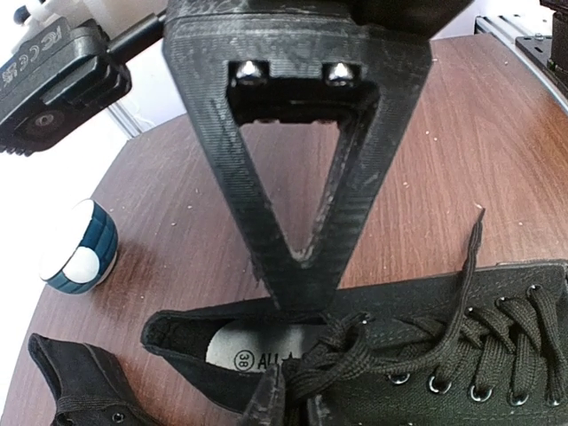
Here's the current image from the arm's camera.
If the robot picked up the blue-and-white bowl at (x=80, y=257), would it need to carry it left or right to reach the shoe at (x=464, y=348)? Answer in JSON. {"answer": "right"}
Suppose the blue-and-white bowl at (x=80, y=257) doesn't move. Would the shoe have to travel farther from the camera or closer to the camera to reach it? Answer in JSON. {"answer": "farther"}
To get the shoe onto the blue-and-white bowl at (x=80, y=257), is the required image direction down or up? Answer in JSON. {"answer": "up"}
